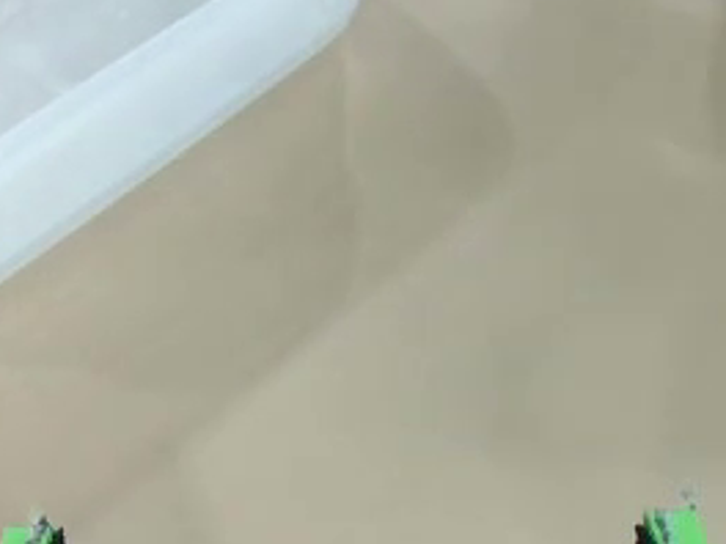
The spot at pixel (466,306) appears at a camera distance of 45 cm.
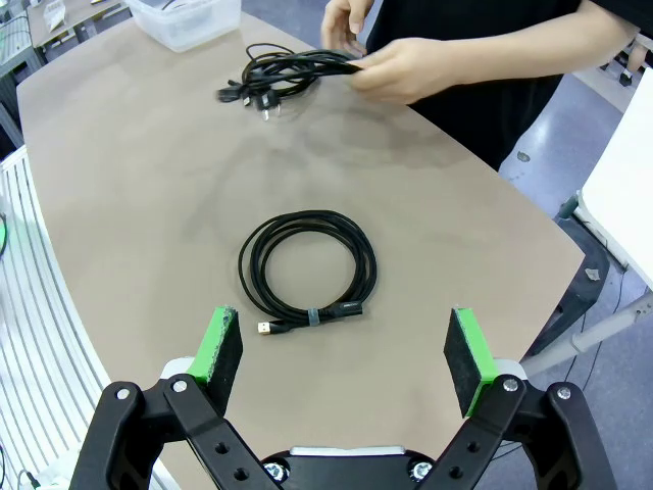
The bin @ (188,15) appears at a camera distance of 59 cm.
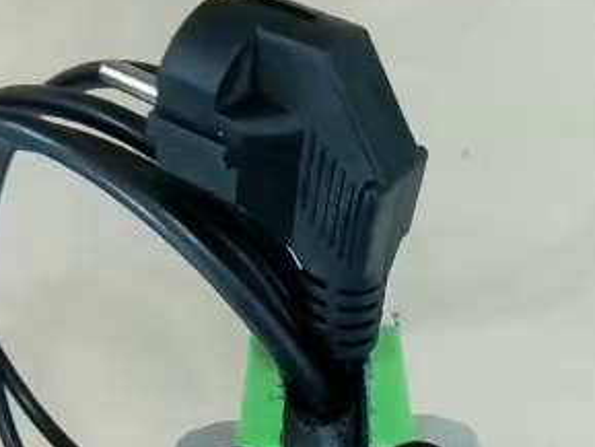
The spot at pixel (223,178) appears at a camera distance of 12 cm.
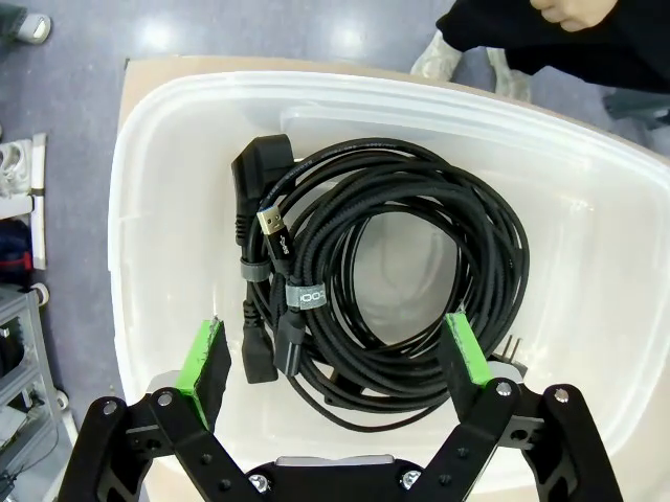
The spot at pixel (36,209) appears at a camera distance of 107 cm.
